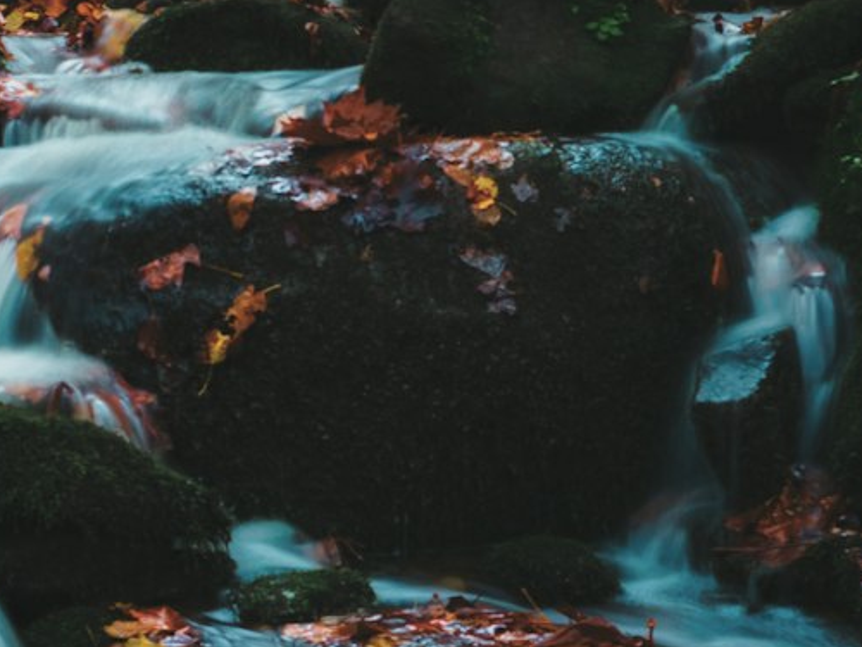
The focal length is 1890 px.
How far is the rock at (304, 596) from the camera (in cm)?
520.7
